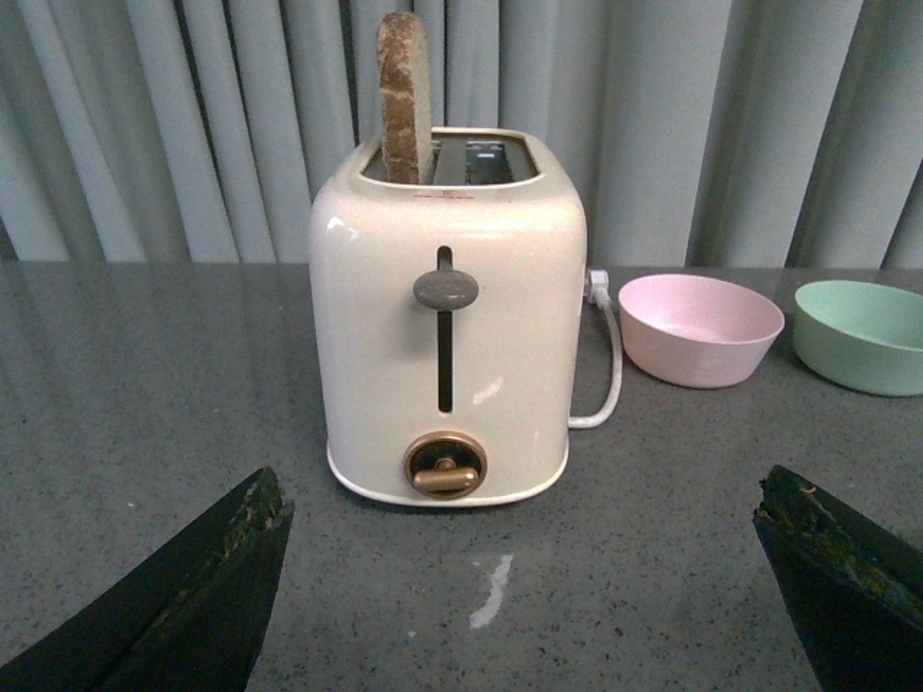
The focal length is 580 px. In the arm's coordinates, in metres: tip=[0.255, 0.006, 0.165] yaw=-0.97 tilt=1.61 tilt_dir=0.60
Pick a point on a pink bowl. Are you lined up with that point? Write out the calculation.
Pink bowl: at (703, 320)
Where the gripper would land if lowered straight down: below the picture
Offset right in the picture ≈ 0.195 m
Offset up in the picture ≈ 0.353 m
Picture right, in the arm's axes = (cos(yaw), sin(yaw)) = (cos(-0.97), sin(-0.97)) = (0.565, -0.825)
Picture up, in the arm's axes = (-sin(yaw), cos(yaw)) = (0.825, 0.565)
Move = offset right * picture right + offset up * picture up = 0.195 * (0.565, -0.825) + 0.353 * (0.825, 0.565) = (0.401, 0.039) m
New position = tip + move = (0.255, 0.006) + (0.401, 0.039) = (0.656, 0.045) m
Distance to move = sqrt(0.401^2 + 0.039^2) = 0.403 m
Lined up (within 0.02 m)? 0.403 >= 0.02, so no
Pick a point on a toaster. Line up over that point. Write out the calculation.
Toaster: at (447, 281)
Where the gripper would land if lowered straight down: below the picture
Offset right in the picture ≈ -0.015 m
Offset up in the picture ≈ 0.118 m
Picture right, in the arm's axes = (cos(yaw), sin(yaw)) = (cos(-0.97), sin(-0.97)) = (0.565, -0.825)
Picture up, in the arm's axes = (-sin(yaw), cos(yaw)) = (0.825, 0.565)
Move = offset right * picture right + offset up * picture up = -0.015 * (0.565, -0.825) + 0.118 * (0.825, 0.565) = (0.089, 0.079) m
New position = tip + move = (0.255, 0.006) + (0.089, 0.079) = (0.344, 0.085) m
Distance to move = sqrt(0.089^2 + 0.079^2) = 0.119 m
Already lined up (within 0.02 m)? 0.119 >= 0.02, so no
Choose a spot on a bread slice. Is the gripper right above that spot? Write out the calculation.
Bread slice: at (401, 51)
Where the gripper would land if lowered straight down: below the picture
Offset right in the picture ≈ -0.041 m
Offset up in the picture ≈ 0.225 m
Picture right, in the arm's axes = (cos(yaw), sin(yaw)) = (cos(-0.97), sin(-0.97)) = (0.565, -0.825)
Picture up, in the arm's axes = (-sin(yaw), cos(yaw)) = (0.825, 0.565)
Move = offset right * picture right + offset up * picture up = -0.041 * (0.565, -0.825) + 0.225 * (0.825, 0.565) = (0.162, 0.161) m
New position = tip + move = (0.255, 0.006) + (0.162, 0.161) = (0.417, 0.167) m
Distance to move = sqrt(0.162^2 + 0.161^2) = 0.228 m
Lined up (within 0.02 m)? 0.228 >= 0.02, so no
